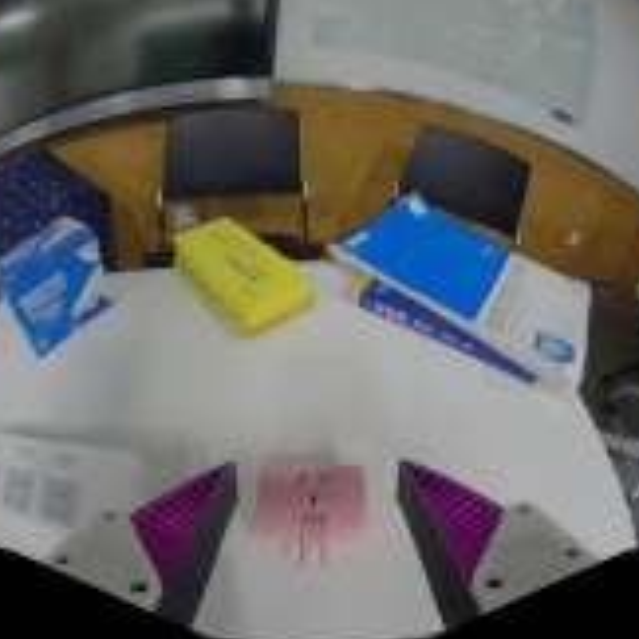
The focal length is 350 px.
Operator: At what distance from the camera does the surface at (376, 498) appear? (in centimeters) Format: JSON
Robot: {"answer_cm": 21.3}
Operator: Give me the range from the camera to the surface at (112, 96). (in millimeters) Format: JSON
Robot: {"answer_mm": 820}
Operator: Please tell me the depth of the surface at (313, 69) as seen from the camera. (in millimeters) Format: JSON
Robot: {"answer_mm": 1019}
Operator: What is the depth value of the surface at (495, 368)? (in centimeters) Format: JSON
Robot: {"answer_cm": 31.5}
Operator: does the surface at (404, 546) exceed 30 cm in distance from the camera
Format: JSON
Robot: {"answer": false}
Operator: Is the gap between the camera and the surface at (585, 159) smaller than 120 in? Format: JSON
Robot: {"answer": true}
